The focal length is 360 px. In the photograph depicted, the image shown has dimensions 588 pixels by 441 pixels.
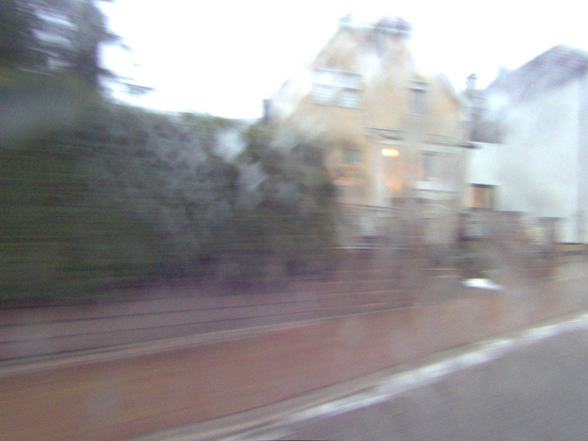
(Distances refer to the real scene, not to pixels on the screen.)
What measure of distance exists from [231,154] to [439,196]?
9691 mm

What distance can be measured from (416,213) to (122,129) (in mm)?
4652

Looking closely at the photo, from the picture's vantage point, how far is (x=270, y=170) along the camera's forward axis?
445cm

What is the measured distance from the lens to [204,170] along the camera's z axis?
4013 mm

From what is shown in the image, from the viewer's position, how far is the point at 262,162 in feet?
14.2

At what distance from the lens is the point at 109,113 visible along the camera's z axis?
3.45 m

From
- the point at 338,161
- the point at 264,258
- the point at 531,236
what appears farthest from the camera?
the point at 531,236

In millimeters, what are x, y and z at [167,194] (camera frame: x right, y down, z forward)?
(-1295, -250, 3721)

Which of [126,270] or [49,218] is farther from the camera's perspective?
[126,270]

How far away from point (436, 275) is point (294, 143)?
21.0 ft

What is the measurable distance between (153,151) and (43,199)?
1037 millimetres

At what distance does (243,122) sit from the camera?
168 inches

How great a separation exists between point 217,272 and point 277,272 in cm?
79

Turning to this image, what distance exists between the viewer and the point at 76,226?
328 cm

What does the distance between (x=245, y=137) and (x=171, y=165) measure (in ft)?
3.15

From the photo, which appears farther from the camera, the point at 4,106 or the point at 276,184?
the point at 276,184

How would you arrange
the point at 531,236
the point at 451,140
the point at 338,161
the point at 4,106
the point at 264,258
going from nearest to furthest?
the point at 4,106
the point at 264,258
the point at 338,161
the point at 531,236
the point at 451,140

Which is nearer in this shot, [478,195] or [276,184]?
[276,184]

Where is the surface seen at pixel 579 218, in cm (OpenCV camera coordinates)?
(853, -5, 1070)

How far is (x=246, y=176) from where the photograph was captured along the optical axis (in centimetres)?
419

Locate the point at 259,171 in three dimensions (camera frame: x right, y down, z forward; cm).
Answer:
(-42, -57, 438)

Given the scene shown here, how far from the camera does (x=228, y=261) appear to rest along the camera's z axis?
408cm

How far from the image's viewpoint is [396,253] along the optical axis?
19.4 ft
